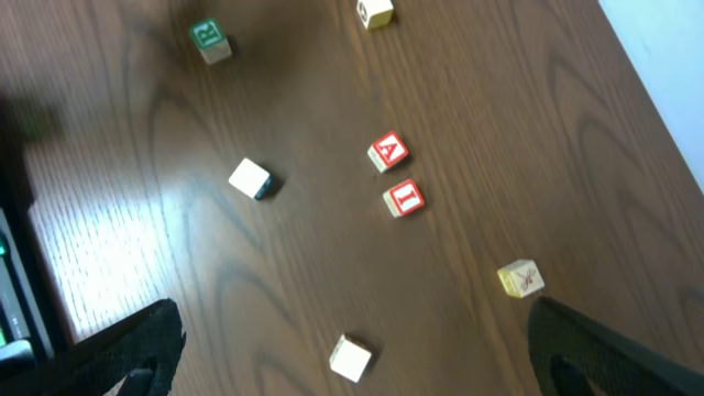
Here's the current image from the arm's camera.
### What's the actual width across the block at column 519, row 275, in mm? A rough figure will do.
39 mm

### depth of the block at column 519, row 275
(Unit: mm) A rough figure will do.
379 mm

### distance camera the cube at column 209, row 37
(Unit: mm) A rough figure will do.
374 mm

### Width of the cube at column 209, row 37 greater than 10 mm? Yes or no?
yes

